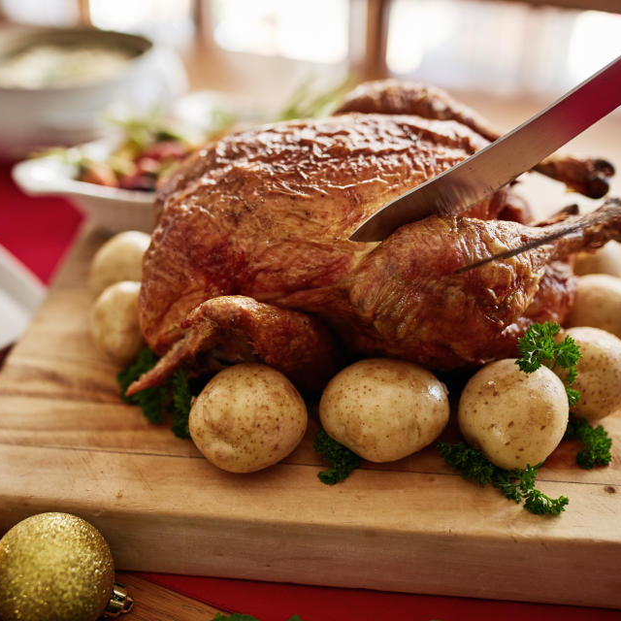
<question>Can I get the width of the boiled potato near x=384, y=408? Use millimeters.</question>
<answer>Around 70 mm, I'd say.</answer>
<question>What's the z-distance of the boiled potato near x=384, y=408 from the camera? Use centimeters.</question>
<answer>I'd say 58.7 cm.</answer>
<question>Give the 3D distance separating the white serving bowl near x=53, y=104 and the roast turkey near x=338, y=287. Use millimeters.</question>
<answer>About 405 mm, straight-line.</answer>
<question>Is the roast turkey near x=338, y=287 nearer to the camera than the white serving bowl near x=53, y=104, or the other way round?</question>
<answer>I'd say the roast turkey.</answer>
